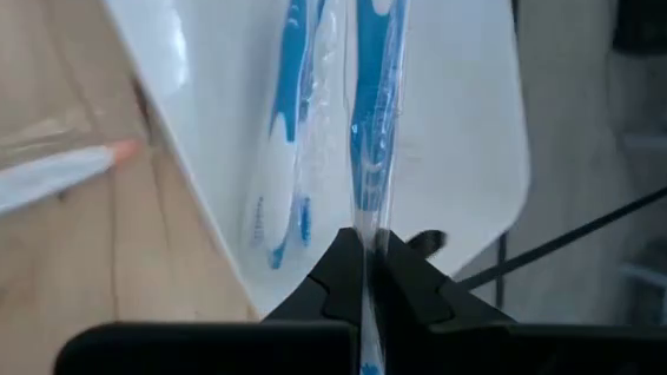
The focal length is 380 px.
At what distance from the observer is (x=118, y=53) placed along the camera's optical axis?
0.497ft

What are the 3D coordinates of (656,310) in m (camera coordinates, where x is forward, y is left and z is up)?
(2.881, -2.409, -0.916)

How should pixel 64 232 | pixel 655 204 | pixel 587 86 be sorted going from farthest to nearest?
pixel 655 204 > pixel 587 86 > pixel 64 232

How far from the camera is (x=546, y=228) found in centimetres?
206.9

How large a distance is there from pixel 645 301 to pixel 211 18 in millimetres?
3877

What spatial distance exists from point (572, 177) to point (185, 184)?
2395mm

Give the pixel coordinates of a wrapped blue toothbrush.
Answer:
(374, 96)

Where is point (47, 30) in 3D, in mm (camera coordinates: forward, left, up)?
(138, 106, 58)

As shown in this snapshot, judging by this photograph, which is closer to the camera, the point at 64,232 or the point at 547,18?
the point at 64,232

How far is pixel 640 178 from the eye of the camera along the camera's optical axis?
8.659 ft

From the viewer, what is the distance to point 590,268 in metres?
2.464

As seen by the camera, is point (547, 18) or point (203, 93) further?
point (547, 18)

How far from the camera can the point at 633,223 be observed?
269.5cm

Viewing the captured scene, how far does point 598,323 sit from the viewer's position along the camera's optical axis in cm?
267.2

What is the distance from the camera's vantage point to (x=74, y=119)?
14.8 cm

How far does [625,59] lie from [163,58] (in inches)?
110.77

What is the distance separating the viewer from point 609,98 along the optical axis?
221.1 centimetres

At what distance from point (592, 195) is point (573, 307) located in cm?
72.0
